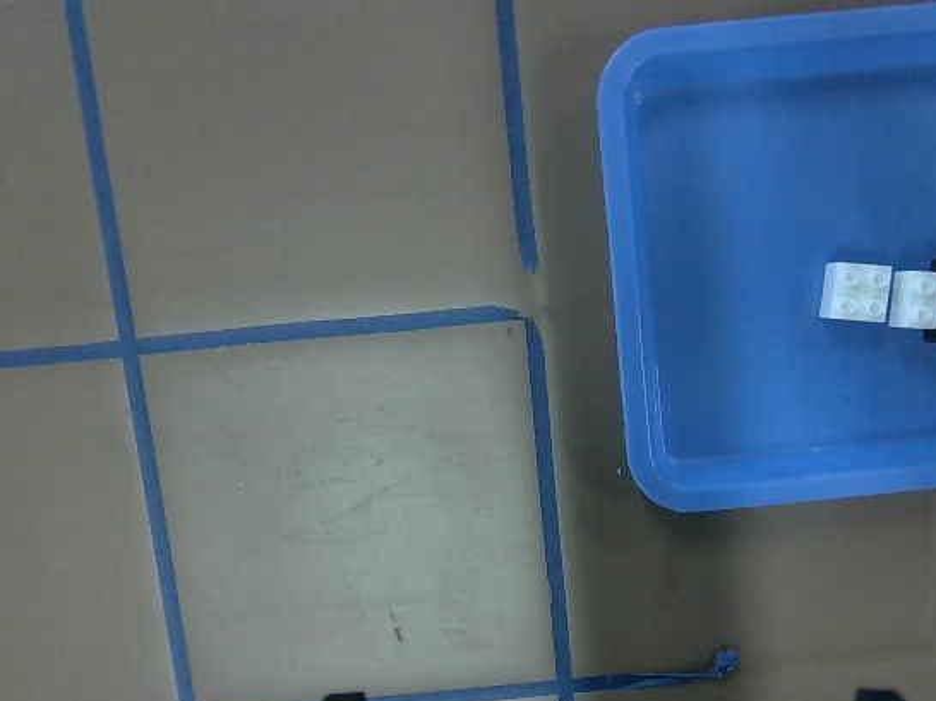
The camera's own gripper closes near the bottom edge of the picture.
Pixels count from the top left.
What's the remaining forward stroke to the white block at pixel <854, 287>?
A) 16.1cm
B) 58.4cm
C) 30.7cm
C

The tray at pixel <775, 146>: still ahead of the fingertips after they advance 60cm in the direction they face?
A) No
B) Yes
A

wrist cam says up or down from the tool axis for the tray?
A) up
B) down
A

How much should the hand move in the plane perpendicular to the gripper's axis to point right at the white block at pixel <854, 287>?
A) right by 16.1cm and down by 9.9cm
B) left by 16.1cm and up by 9.9cm
C) left by 16.1cm and down by 9.9cm
D) right by 16.1cm and up by 9.9cm
D

How big is the sideways gap from the hand to the tray, and which way?
A) right by 11.7cm
B) left by 11.7cm
A

